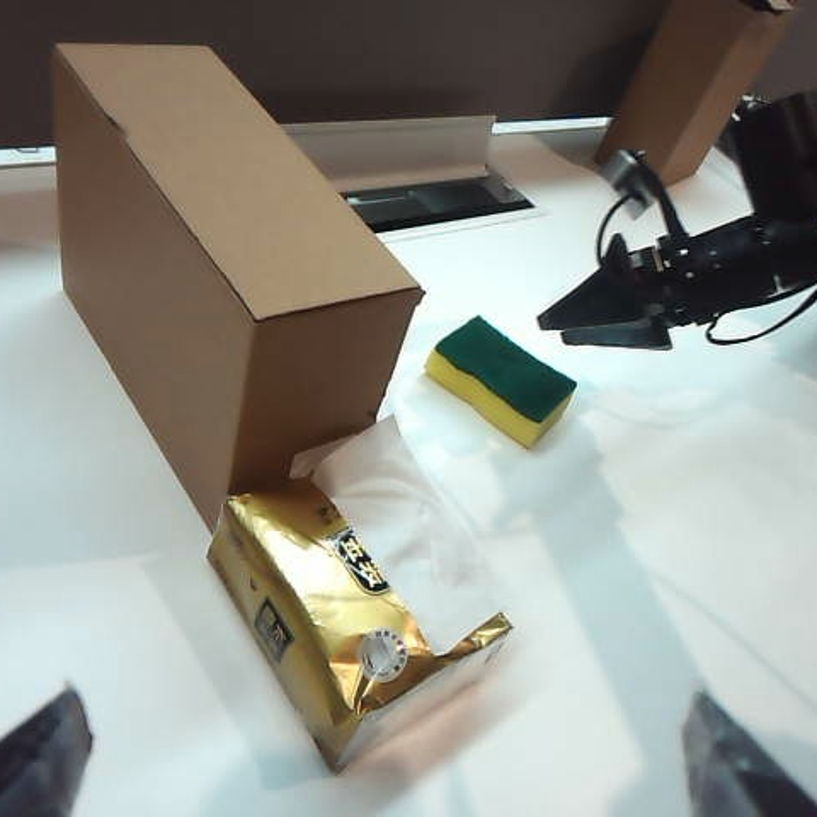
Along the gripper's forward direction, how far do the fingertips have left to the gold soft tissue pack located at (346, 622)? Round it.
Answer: About 8in along the axis.
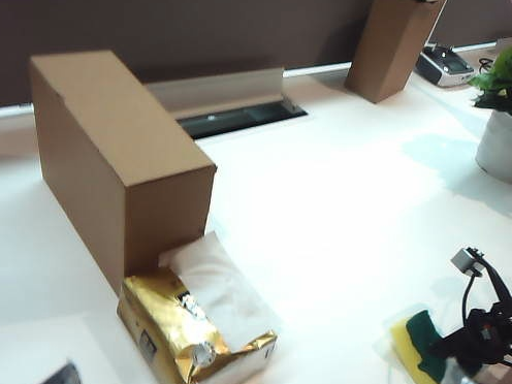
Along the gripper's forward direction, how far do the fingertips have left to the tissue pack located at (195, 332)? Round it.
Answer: About 10in along the axis.
